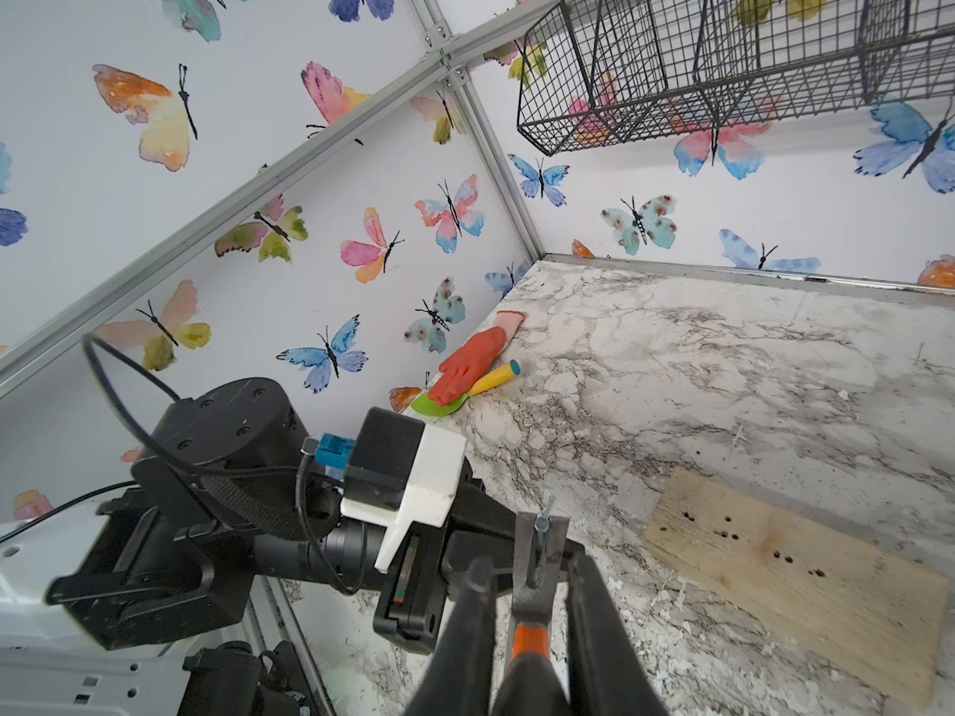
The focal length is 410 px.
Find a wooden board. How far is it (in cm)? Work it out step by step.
Location: (853, 600)
Opposite edges: (779, 631), (830, 529)
Apparent size = √((830 − 779)² + (631 − 529)²) = 114 px
Actual size ≈ 8.6 cm
Depth = focal length × actual size / apparent size = 410 × 8.6 / 114 = 30.9 cm
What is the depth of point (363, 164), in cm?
68.0
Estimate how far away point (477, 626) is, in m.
0.07
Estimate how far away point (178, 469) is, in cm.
18.2
